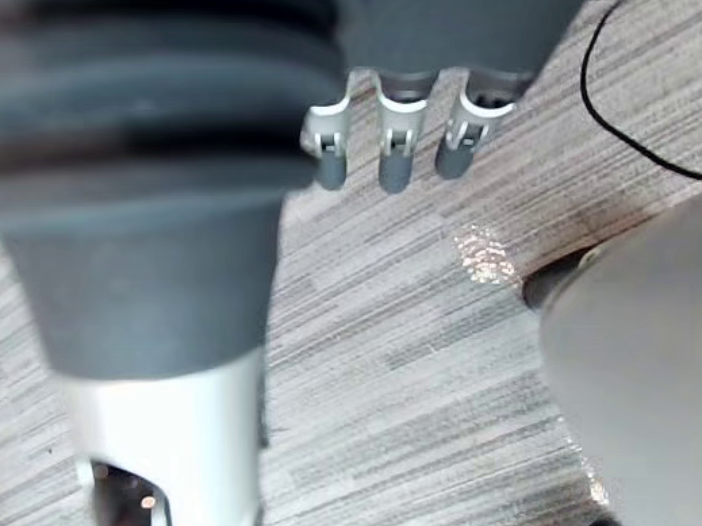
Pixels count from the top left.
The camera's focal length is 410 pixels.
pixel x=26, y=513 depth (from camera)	70 centimeters
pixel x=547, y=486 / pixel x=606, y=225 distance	33 centimeters
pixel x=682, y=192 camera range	50 centimeters
